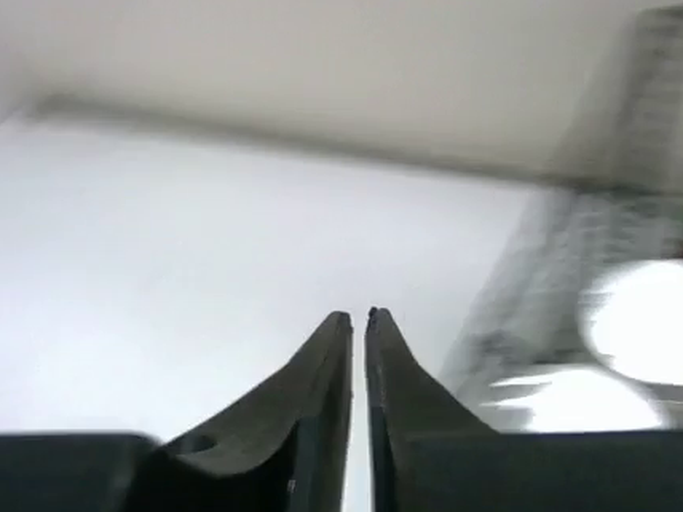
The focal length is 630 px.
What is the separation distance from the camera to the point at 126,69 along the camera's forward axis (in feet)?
2.525

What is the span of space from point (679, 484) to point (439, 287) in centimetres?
45.1

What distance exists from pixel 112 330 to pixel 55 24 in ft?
1.464

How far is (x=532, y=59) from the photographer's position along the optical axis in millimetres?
484

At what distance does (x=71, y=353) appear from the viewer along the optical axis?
0.523 metres

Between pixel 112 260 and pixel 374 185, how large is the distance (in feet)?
0.800

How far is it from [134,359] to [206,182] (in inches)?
7.54

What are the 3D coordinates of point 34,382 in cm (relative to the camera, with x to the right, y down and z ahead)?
(-24.2, 9.9, 51.4)

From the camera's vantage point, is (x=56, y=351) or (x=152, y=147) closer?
(x=56, y=351)

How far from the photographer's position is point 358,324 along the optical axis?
475mm

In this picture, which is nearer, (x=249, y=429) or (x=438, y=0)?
(x=249, y=429)

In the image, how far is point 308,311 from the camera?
0.493 m

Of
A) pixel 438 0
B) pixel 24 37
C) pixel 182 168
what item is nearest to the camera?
pixel 438 0

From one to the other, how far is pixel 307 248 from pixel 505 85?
21.4 cm

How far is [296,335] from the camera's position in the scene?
1.583ft

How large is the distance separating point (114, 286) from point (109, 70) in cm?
35.7

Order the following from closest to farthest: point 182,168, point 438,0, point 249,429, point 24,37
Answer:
point 249,429, point 438,0, point 182,168, point 24,37

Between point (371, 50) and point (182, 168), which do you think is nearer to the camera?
point (371, 50)

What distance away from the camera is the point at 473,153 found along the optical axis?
561 millimetres

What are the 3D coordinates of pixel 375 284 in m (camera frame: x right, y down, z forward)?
(0.027, 0.022, 0.495)

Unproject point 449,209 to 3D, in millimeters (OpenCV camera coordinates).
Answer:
(90, -39, 525)

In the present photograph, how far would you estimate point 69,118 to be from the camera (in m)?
0.745

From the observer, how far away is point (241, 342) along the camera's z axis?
491 mm
